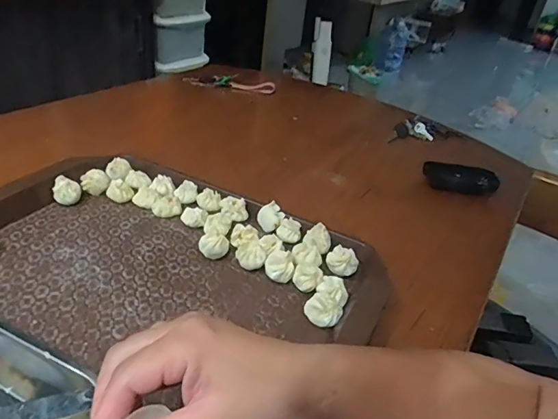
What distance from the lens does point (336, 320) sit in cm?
41.4

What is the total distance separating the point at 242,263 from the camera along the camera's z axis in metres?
0.467

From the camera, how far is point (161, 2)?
179.1cm

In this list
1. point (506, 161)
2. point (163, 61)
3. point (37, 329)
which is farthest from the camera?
point (163, 61)

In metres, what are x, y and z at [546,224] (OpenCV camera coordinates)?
(0.608, 0.033, 1.025)

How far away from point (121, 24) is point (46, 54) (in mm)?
385

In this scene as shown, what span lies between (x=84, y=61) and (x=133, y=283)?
1412mm

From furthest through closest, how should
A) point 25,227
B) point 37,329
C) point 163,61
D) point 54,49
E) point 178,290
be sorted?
1. point 163,61
2. point 54,49
3. point 25,227
4. point 178,290
5. point 37,329

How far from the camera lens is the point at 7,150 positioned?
2.053ft

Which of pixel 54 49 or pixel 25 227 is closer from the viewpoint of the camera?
pixel 25 227

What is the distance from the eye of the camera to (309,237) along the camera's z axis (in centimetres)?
49.3

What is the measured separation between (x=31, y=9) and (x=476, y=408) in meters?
1.567

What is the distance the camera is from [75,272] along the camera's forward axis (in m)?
0.436

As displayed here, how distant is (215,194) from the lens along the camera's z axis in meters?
0.553

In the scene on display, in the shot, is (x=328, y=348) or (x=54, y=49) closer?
(x=328, y=348)

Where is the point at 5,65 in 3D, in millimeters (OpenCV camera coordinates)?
(-803, -422, 1324)

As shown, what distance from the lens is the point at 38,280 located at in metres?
0.423

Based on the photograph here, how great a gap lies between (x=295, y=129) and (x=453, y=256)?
1.360 ft

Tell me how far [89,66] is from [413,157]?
129.4 centimetres

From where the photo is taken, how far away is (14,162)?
626 mm

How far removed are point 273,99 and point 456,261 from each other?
584 mm

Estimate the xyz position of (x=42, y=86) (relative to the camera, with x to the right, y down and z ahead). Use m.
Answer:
(-0.747, -0.388, 1.429)

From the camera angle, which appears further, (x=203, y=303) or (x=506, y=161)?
(x=506, y=161)
